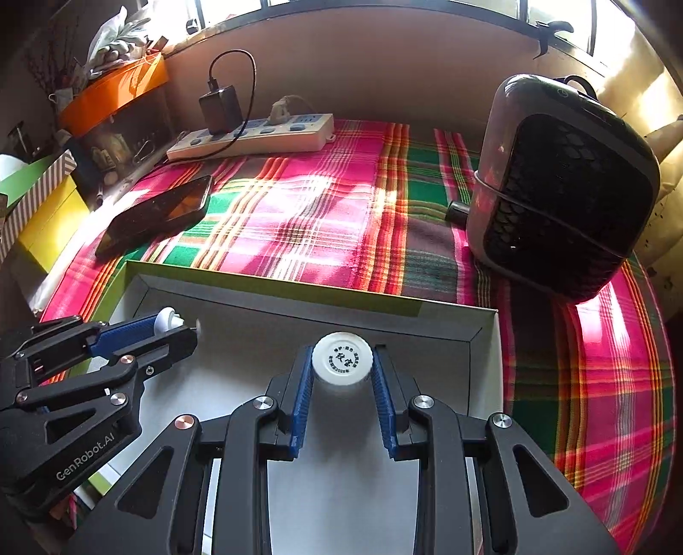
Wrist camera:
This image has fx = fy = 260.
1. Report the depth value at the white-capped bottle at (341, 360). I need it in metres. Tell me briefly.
The estimated depth of the white-capped bottle at (341, 360) from the camera is 0.109 m.
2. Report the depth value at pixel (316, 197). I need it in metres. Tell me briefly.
The estimated depth of pixel (316, 197) from the camera is 0.219 m.
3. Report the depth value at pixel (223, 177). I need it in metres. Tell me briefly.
The estimated depth of pixel (223, 177) from the camera is 0.265 m.
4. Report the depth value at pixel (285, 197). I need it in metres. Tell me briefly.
The estimated depth of pixel (285, 197) from the camera is 0.223 m.
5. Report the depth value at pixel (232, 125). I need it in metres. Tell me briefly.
The estimated depth of pixel (232, 125) from the camera is 0.294 m.
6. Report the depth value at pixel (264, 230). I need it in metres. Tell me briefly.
The estimated depth of pixel (264, 230) from the camera is 0.198 m.
